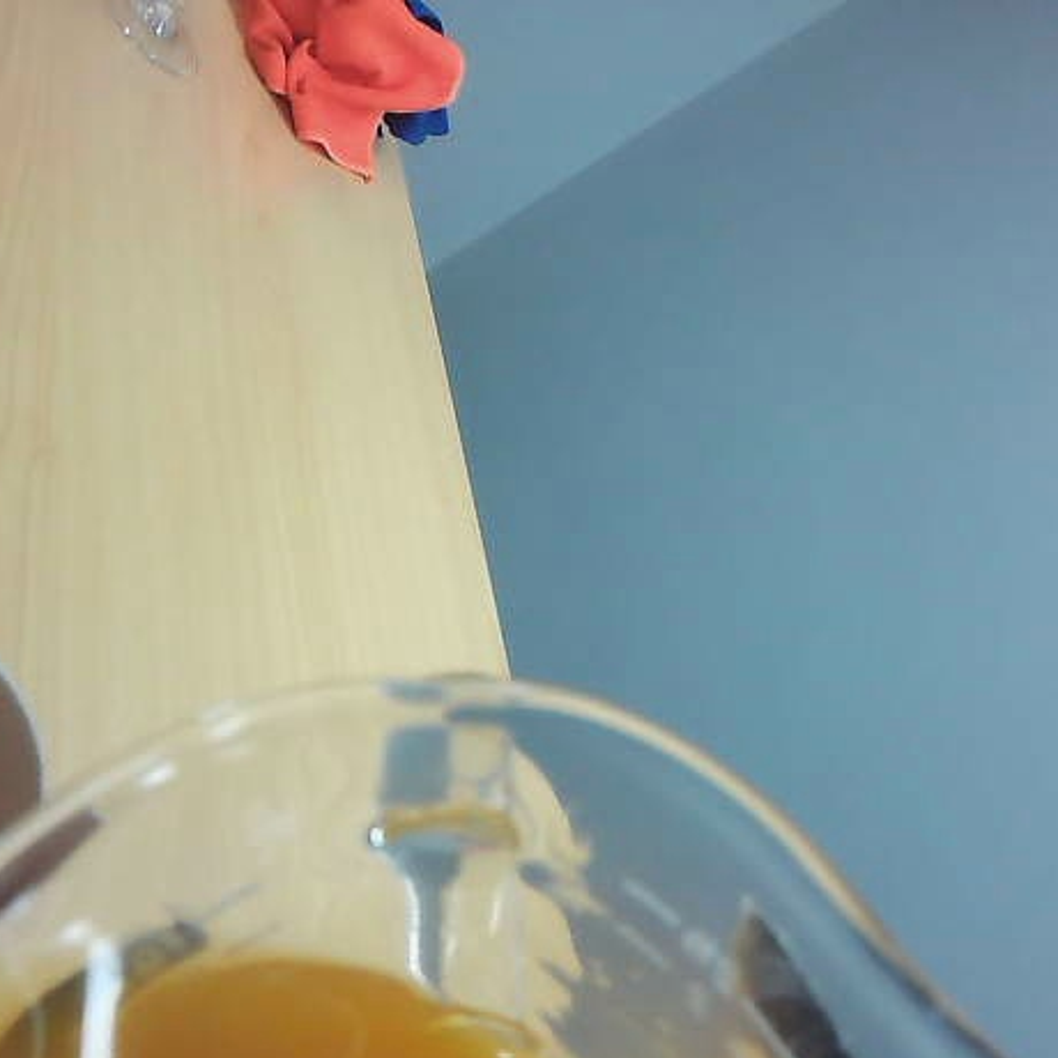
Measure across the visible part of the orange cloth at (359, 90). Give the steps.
True size ~ 14.9 cm
Endpoints: (267, 90), (458, 90)
Apparent size = 458 - 267 = 191 px
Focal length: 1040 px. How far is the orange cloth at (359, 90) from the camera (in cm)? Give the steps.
Depth = focal length * true size / apparent size = 1040 * 14.9 / 191 = 81.1 cm
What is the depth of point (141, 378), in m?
0.495
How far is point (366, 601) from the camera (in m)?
0.581
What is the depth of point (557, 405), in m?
2.211
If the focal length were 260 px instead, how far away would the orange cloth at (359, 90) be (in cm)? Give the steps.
Depth = focal length * true size / apparent size = 260 * 14.9 / 191 = 20.3 cm
